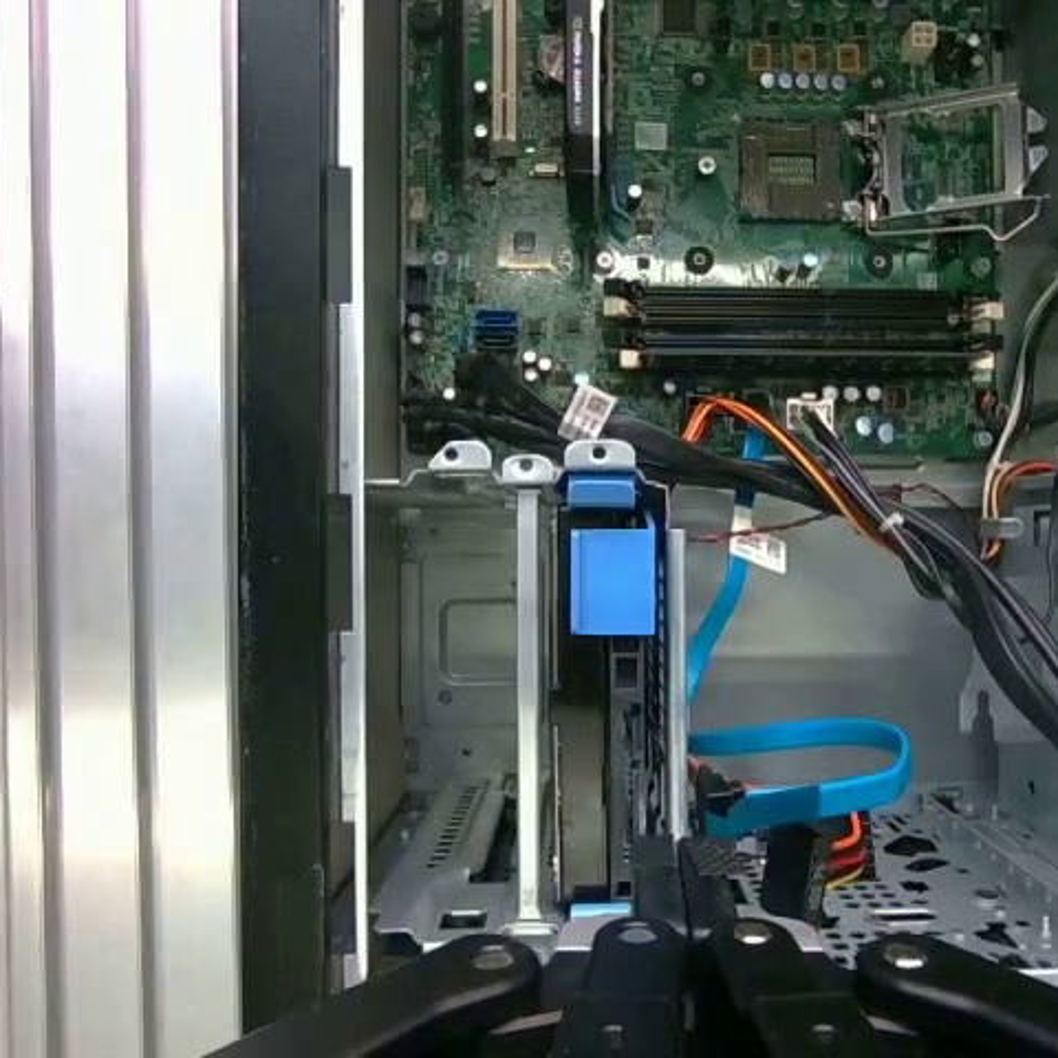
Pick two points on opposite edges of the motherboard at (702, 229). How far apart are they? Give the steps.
Actual span ≈ 23.1 cm
Edges: (406, 229), (986, 229)
Span in pixels = 986 - 406 = 580 px
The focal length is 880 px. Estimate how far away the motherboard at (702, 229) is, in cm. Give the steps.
Distance = focal length × actual span / span in pixels = 880 × 23.1 / 580 = 35.0 cm
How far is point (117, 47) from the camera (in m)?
0.367
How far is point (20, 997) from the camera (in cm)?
36.2
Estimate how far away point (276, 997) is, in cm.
19.6
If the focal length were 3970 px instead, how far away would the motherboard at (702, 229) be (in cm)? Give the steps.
Distance = focal length × actual span / span in pixels = 3970 × 23.1 / 580 = 158.1 cm
